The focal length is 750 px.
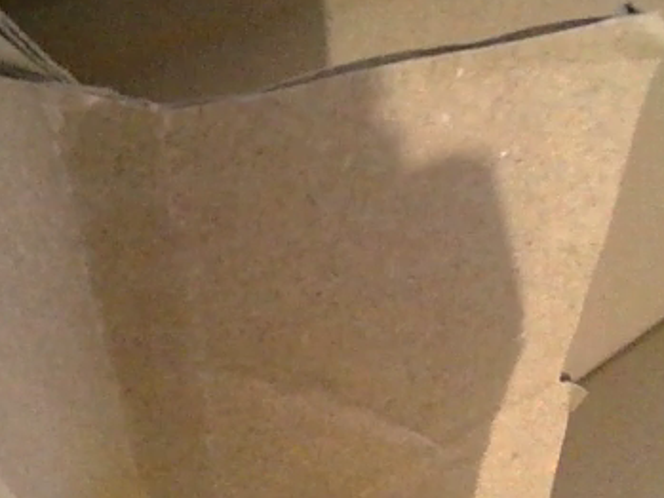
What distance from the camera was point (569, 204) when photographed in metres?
0.094

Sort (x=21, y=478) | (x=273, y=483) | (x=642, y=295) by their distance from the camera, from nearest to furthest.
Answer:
1. (x=273, y=483)
2. (x=21, y=478)
3. (x=642, y=295)

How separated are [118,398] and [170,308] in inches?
0.39

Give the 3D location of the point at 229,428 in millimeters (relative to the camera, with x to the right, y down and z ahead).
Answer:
(-10, 17, 70)

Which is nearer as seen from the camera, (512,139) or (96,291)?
(96,291)

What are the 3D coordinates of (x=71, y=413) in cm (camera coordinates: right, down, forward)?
(-2.7, 1.7, 7.3)

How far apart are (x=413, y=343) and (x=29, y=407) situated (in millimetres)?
44

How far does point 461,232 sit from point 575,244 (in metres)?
0.023

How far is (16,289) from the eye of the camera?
2.78 inches

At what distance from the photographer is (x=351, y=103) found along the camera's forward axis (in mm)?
66

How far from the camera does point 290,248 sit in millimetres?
67

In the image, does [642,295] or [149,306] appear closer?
[149,306]

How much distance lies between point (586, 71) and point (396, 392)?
4.0 centimetres

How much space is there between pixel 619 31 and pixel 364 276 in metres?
0.039

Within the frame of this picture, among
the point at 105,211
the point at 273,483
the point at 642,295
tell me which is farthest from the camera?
the point at 642,295

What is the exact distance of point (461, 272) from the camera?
85 millimetres

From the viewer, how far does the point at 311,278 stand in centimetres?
7.0

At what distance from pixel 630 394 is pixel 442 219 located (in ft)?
0.823

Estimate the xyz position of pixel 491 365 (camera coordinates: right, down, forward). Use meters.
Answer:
(0.020, 0.015, 0.096)

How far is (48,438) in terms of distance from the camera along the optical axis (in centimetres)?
8.2

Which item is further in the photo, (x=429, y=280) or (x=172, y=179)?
(x=429, y=280)

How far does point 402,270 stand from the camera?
78 mm

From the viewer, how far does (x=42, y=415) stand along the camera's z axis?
8.0 cm
